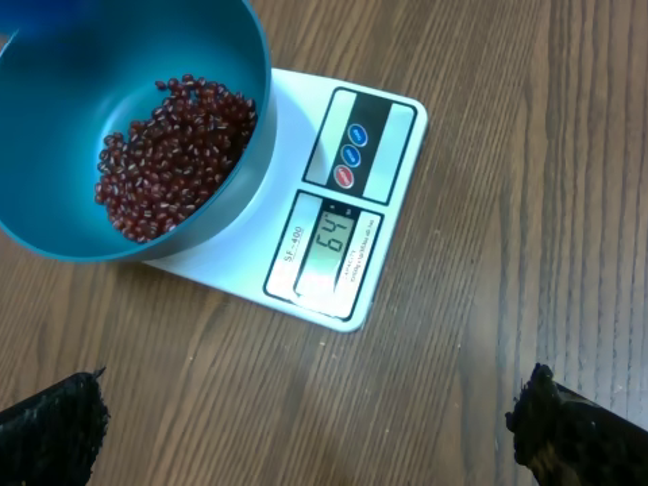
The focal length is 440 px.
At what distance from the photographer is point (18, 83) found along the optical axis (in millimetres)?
246

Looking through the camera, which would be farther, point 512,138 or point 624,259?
point 512,138

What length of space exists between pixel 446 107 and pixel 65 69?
24.0cm

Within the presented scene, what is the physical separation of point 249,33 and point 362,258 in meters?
0.136

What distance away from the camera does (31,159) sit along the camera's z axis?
0.832ft

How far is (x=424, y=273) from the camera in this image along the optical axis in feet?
0.874

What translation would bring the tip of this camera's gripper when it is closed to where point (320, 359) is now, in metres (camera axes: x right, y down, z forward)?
(0.000, 0.037, 0.171)

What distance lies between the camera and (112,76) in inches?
11.08

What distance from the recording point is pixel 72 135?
0.277m

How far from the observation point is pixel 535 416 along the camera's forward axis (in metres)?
0.093

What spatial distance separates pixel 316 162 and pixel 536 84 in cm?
15.0

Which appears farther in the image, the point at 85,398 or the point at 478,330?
the point at 478,330

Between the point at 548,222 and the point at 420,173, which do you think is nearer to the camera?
the point at 548,222

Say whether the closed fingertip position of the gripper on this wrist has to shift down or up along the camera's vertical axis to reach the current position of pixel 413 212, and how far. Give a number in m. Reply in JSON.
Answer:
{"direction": "up", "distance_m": 0.053}

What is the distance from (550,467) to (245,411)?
212 millimetres

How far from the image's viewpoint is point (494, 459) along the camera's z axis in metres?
0.235

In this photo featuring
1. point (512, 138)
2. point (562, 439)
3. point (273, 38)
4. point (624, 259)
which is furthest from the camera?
point (273, 38)

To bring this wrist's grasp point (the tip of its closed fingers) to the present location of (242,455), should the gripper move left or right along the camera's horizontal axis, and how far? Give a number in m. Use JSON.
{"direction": "left", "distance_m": 0.047}

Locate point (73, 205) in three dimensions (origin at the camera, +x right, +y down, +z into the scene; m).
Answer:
(-0.152, -0.023, 0.264)

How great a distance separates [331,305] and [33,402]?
18.8cm

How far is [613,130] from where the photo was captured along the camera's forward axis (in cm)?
26.4

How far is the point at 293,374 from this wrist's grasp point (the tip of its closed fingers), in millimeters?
179

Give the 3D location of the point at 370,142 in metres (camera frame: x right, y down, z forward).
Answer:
(0.029, -0.063, 0.275)

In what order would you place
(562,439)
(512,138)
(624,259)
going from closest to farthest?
(562,439)
(624,259)
(512,138)

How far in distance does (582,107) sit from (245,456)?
11.70 inches

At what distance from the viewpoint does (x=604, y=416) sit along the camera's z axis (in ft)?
0.245

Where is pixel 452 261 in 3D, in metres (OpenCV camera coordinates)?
(0.078, 0.011, 0.265)
